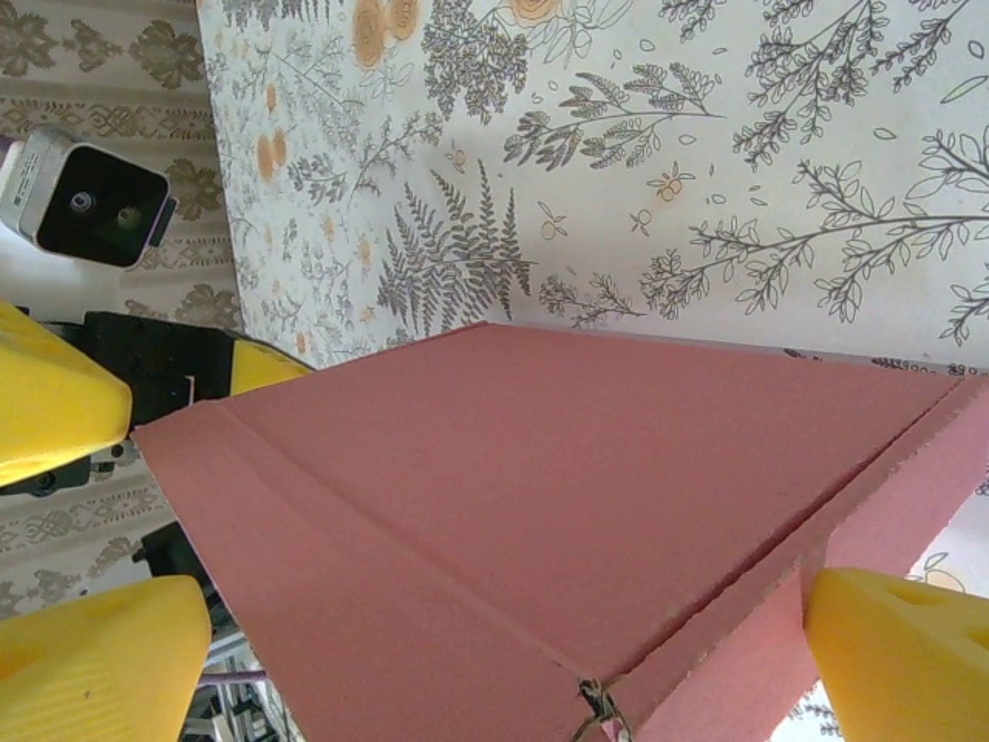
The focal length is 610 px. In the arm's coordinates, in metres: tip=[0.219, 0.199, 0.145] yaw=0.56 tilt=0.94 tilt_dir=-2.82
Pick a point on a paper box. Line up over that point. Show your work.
Paper box: pixel (465, 524)
Spot straight below the gripper: (506, 600)
Gap right in the image ≈ -0.016 m
Gap up in the image ≈ 0.004 m
Image right, in the arm's axes = (cos(yaw), sin(yaw)) = (cos(0.56), sin(0.56)) = (0.847, 0.531)
Image up, in the arm's axes = (-sin(yaw), cos(yaw)) = (-0.531, 0.847)
Move = gap right * image right + gap up * image up = -0.016 * (0.847, 0.531) + 0.004 * (-0.531, 0.847) = (-0.016, -0.005) m
Goal = tip + move = (0.219, 0.199) + (-0.016, -0.005) = (0.203, 0.194) m
Distance to move = sqrt((-0.016)^2 + (-0.005)^2) = 0.017 m
Lined up before the move (within 0.02 m)? 0.017 < 0.02, so yes
